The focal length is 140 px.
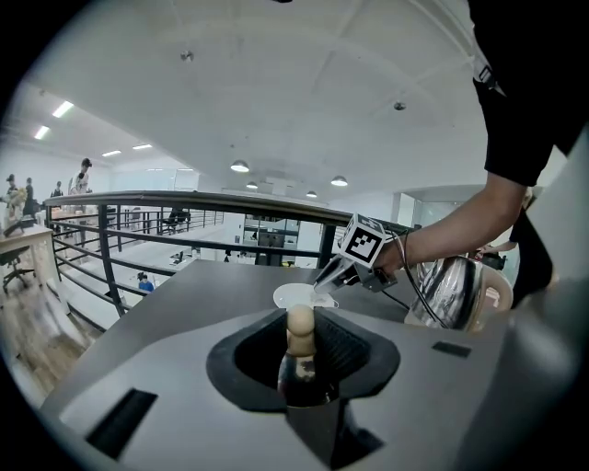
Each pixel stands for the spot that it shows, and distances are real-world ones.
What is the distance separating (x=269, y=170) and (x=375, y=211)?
4708 mm

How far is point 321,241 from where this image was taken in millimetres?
730

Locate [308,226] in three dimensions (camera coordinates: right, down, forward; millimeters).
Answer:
(640, -569, 7521)

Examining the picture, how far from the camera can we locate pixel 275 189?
630.0cm

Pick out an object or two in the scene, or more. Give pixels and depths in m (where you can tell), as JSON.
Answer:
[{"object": "plate", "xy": [293, 297], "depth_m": 0.342}, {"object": "kettle", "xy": [451, 295]}]

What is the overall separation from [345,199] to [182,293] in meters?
6.280

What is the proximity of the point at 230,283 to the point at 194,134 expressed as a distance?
427.4 centimetres

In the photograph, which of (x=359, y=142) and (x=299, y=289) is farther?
(x=359, y=142)

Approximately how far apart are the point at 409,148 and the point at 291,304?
4.458m

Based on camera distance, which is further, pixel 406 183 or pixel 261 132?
pixel 261 132

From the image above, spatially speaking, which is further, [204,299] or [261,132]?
[261,132]

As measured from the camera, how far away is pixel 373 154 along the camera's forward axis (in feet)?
12.069

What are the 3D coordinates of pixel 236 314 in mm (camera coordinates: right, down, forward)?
(-124, 160, 254)

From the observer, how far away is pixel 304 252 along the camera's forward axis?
702 mm

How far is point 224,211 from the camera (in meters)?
0.571

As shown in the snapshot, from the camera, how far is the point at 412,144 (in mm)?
2521

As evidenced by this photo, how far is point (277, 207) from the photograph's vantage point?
60.5 centimetres

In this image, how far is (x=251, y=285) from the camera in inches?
15.28
